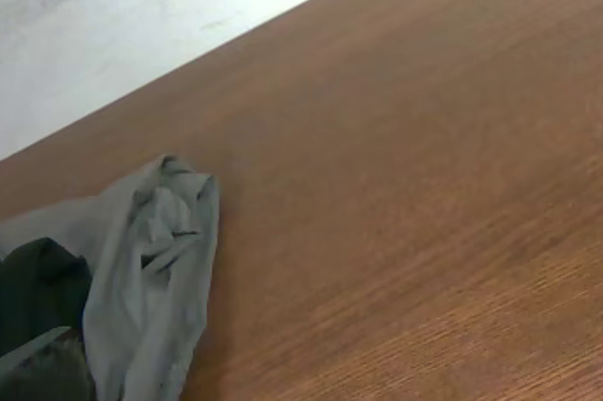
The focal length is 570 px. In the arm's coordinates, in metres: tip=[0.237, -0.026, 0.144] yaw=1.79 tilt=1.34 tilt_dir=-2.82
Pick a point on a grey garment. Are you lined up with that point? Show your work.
Grey garment: pixel (155, 294)
Spot straight below the gripper: below the picture
Gap right in the picture ≈ -0.170 m
Gap up in the picture ≈ 0.133 m
Picture right, in the arm's axes = (cos(yaw), sin(yaw)) = (cos(1.79), sin(1.79)) = (-0.217, 0.976)
Picture up, in the arm's axes = (-sin(yaw), cos(yaw)) = (-0.976, -0.217)
Move = gap right * picture right + gap up * picture up = -0.170 * (-0.217, 0.976) + 0.133 * (-0.976, -0.217) = (-0.093, -0.195) m
Target = tip + move = (0.237, -0.026) + (-0.093, -0.195) = (0.144, -0.221) m
Length of the move = sqrt((-0.093)^2 + (-0.195)^2) = 0.216 m
Lined up (within 0.02 m)? 0.216 >= 0.02, so no
